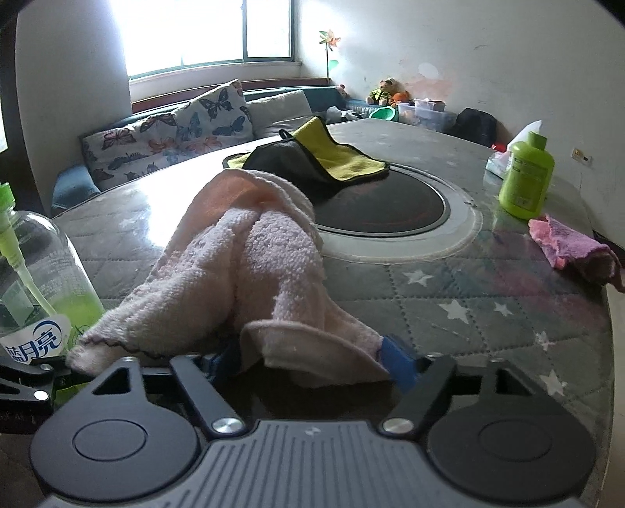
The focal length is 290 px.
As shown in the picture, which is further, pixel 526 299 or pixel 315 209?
pixel 315 209

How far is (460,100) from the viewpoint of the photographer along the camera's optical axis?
183.9 centimetres

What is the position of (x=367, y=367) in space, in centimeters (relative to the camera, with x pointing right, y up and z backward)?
(2.4, -4.1, -11.8)

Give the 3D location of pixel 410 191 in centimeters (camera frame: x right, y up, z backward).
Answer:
(13.6, 11.1, -37.7)

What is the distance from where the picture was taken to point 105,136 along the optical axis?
1193 mm

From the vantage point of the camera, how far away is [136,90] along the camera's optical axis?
1742 mm

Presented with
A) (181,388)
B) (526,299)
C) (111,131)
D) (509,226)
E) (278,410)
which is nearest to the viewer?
(181,388)

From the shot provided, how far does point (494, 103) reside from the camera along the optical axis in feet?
5.412

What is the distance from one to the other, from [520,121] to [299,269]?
2.424 meters

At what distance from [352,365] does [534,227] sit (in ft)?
1.034

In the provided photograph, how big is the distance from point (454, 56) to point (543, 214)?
7.359 feet

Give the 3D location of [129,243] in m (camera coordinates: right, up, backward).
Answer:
(-0.194, 0.030, -0.265)

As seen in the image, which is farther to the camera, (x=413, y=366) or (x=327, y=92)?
(x=327, y=92)

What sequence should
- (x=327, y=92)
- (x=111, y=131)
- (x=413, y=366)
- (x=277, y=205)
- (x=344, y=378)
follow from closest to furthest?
(x=413, y=366) < (x=344, y=378) < (x=277, y=205) < (x=111, y=131) < (x=327, y=92)

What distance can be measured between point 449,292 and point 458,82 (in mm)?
2443

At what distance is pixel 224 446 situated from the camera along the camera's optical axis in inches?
1.93

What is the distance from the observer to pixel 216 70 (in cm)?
215.1

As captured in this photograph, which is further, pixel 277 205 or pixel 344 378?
pixel 277 205

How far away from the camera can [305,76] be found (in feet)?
8.994

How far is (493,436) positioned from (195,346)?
119 mm

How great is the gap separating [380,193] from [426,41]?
2.441m

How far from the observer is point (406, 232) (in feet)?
0.939

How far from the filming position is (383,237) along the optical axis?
0.279 m
